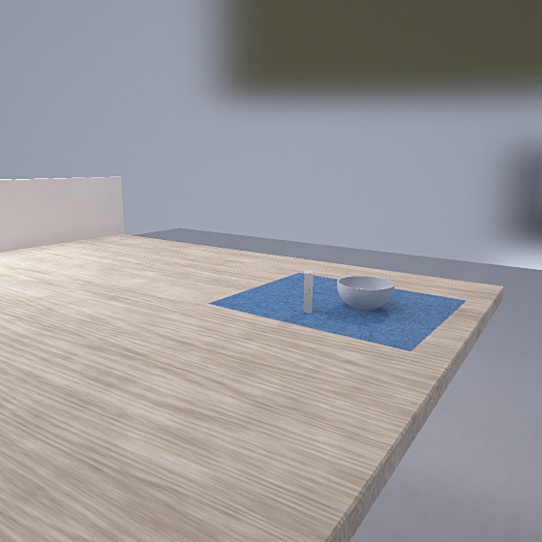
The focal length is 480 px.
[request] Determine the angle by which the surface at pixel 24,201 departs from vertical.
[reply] 0°
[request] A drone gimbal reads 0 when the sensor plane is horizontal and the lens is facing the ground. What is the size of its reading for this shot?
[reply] 77°
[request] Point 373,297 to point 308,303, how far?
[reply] 100 mm
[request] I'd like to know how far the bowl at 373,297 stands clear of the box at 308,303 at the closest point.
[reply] 43 mm
